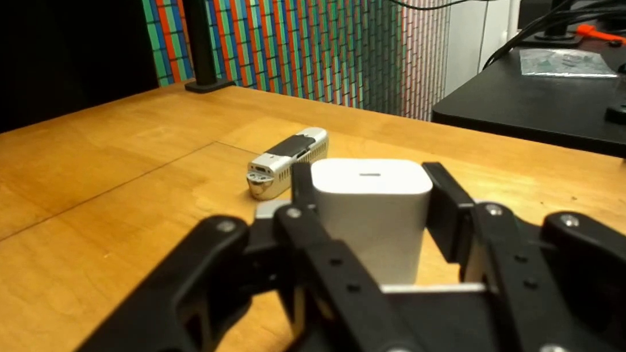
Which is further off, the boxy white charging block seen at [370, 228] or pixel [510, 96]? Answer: Pixel [510, 96], by depth.
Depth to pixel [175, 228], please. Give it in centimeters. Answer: It's 27.1 cm away.
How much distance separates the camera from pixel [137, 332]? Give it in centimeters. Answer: 7.9 cm, roughly.
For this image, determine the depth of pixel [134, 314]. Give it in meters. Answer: Close to 0.083 m.
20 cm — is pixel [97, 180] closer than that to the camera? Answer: nope
